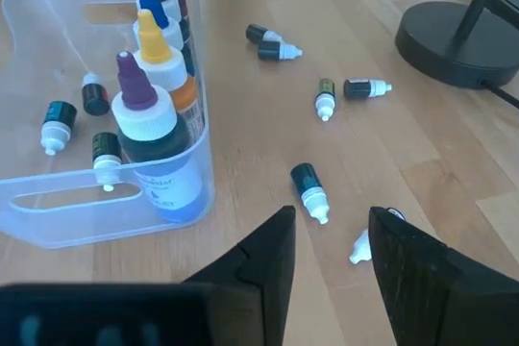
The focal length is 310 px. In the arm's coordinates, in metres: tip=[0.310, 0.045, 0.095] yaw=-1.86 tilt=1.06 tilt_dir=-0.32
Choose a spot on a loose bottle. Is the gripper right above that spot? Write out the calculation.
Loose bottle: pixel (308, 190)
Spot straight below the gripper: (313, 315)
Error right in the picture ≈ -0.003 m
Error up in the picture ≈ 0.080 m
Picture right, in the arm's axes = (cos(yaw), sin(yaw)) = (cos(-1.86), sin(-1.86)) = (-0.285, -0.958)
Picture up, in the arm's axes = (-sin(yaw), cos(yaw)) = (0.958, -0.285)
Move = error right * picture right + error up * picture up = -0.003 * (-0.285, -0.958) + 0.080 * (0.958, -0.285) = (0.077, -0.020) m
Target = tip + move = (0.310, 0.045) + (0.077, -0.020) = (0.387, 0.025) m
Length of the move = sqrt(0.077^2 + (-0.020)^2) = 0.080 m
Lined up (within 0.02 m)? 0.080 >= 0.02, so no
